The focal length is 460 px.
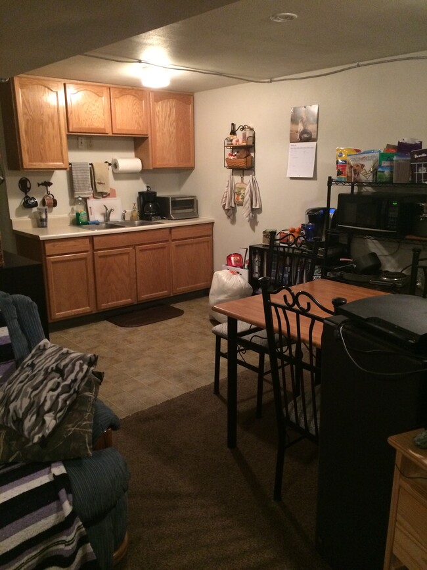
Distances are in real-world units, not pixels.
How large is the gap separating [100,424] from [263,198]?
3278 mm

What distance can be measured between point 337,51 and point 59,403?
2.99 m

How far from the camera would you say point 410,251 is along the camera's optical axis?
3461 mm

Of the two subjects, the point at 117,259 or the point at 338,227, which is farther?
the point at 117,259

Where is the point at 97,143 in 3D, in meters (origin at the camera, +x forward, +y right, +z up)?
(4.76, -1.20, 1.46)

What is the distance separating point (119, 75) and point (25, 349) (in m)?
2.91

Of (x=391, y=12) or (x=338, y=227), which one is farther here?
(x=338, y=227)

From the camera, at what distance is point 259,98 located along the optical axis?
4.41 metres

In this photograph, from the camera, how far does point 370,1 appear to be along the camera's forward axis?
229 centimetres

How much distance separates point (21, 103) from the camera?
3934 millimetres

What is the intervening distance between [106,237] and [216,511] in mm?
2899

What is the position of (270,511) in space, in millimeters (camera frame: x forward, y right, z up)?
(2031, 251, -1001)

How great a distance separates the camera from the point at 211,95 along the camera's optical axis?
4.90 m

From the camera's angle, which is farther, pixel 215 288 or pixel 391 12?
pixel 215 288

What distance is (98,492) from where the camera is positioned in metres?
1.57

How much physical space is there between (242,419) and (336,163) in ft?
6.97

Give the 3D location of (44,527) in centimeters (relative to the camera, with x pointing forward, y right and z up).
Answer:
(142, -52, -75)

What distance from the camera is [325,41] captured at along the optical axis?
3.00 metres

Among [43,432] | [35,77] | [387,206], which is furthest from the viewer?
[35,77]

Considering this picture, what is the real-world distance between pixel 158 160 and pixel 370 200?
253 centimetres

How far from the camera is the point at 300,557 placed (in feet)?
5.88

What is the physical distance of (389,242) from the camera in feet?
11.8

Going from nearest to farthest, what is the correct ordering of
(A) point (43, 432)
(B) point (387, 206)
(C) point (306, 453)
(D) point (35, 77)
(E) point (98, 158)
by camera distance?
(A) point (43, 432), (C) point (306, 453), (B) point (387, 206), (D) point (35, 77), (E) point (98, 158)
